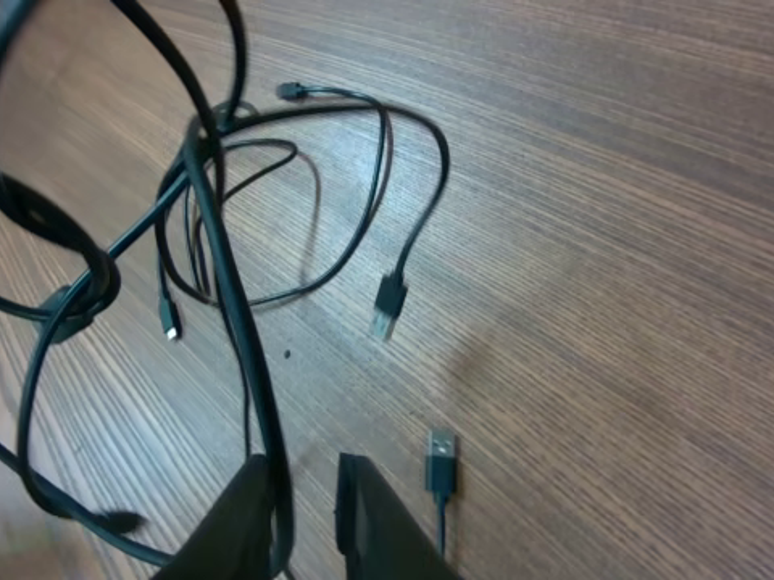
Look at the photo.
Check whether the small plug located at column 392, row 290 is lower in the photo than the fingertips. No.
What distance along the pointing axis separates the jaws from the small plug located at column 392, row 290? 20.1 cm.
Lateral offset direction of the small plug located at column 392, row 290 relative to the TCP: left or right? Right.
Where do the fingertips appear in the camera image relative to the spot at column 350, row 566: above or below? Above.
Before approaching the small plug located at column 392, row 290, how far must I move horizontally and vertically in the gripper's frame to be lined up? Right: 4.5 cm, then down: 5.4 cm.
